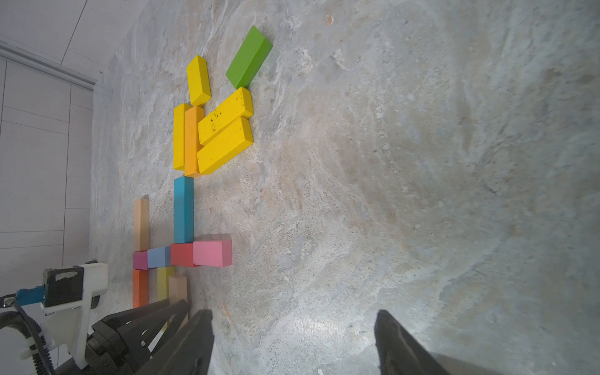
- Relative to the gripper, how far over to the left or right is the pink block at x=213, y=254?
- 96 millimeters to the left
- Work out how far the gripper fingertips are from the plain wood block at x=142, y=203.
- Approx. 405 millimeters
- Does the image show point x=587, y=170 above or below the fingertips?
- Above
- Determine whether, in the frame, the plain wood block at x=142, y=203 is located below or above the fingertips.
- Above
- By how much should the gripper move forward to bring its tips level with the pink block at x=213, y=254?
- Approx. 138 millimeters
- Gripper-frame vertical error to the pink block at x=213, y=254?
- 84 millimeters down
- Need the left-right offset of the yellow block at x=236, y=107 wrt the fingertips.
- 67 millimeters to the left
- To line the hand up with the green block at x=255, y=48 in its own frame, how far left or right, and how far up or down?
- 42 millimeters to the left, then 122 millimeters up
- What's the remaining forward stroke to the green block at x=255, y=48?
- Approx. 216 millimeters
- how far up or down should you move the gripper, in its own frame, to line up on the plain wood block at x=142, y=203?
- 95 millimeters down
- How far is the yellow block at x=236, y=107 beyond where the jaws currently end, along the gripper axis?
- Approx. 204 millimeters
